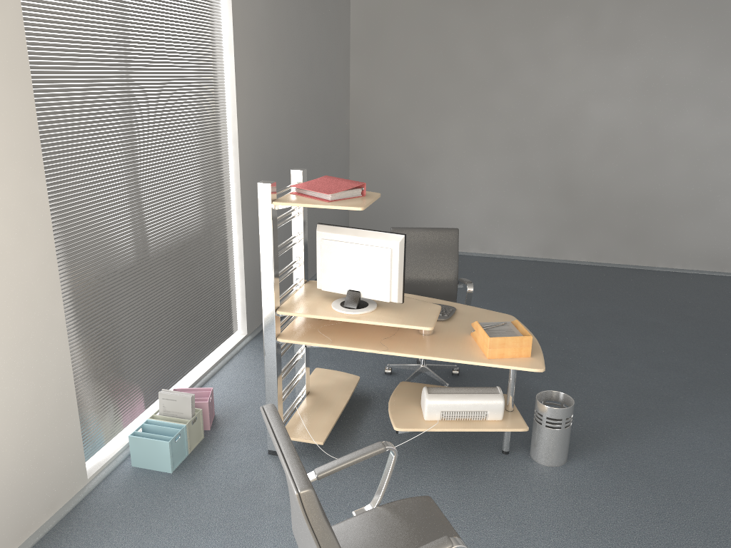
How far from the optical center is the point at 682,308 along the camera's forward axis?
236 inches

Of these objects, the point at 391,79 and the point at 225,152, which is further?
the point at 391,79

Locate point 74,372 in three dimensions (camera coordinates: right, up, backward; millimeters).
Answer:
(-1487, -502, -3236)

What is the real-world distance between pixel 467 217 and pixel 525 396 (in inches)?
141

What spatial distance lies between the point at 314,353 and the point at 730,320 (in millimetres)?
3787

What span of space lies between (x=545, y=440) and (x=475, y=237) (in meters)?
4.32

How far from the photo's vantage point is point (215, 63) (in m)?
4.40

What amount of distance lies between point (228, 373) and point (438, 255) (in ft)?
5.70

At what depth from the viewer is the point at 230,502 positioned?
10.6 feet

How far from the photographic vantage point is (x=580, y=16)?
6.65 metres

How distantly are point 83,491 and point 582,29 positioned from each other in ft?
20.6

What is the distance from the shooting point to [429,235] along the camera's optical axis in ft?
14.7

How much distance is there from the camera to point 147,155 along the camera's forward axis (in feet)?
12.1

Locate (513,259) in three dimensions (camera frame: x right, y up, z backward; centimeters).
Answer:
(176, 17, -753)

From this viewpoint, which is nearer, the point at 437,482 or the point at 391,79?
the point at 437,482

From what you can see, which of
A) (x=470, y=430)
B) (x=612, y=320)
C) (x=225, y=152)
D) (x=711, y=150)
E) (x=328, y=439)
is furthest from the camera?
(x=711, y=150)

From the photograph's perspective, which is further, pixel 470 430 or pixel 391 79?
pixel 391 79

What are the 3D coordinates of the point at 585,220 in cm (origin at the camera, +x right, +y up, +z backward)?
(252, 62, -724)

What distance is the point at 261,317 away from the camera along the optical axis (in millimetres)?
5423

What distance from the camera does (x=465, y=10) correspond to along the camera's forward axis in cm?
691

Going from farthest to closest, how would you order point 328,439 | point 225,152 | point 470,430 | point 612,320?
point 612,320
point 225,152
point 328,439
point 470,430

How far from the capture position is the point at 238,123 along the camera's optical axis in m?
4.66

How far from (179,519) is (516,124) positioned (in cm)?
559
